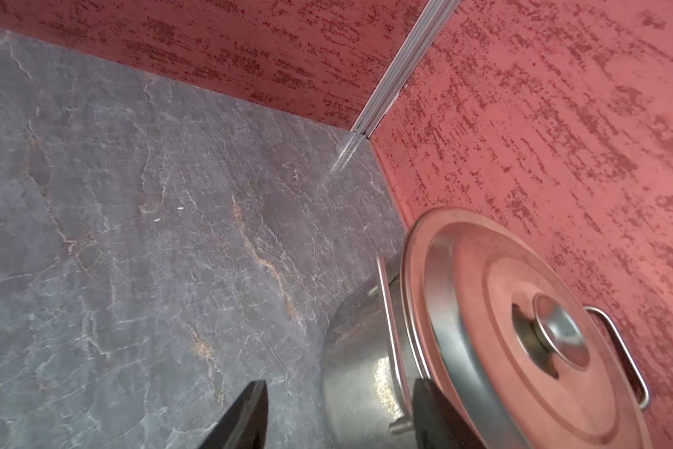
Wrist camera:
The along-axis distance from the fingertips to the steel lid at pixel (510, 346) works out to 9.3 cm.
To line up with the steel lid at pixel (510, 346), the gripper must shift right.
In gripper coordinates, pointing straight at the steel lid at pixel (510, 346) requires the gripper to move down.
